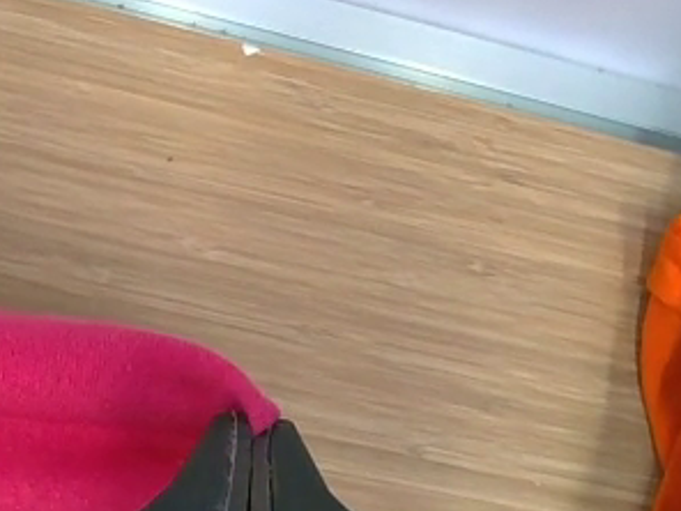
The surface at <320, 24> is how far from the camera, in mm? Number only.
370
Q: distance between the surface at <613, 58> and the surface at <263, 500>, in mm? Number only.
333
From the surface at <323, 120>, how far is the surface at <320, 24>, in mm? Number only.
43
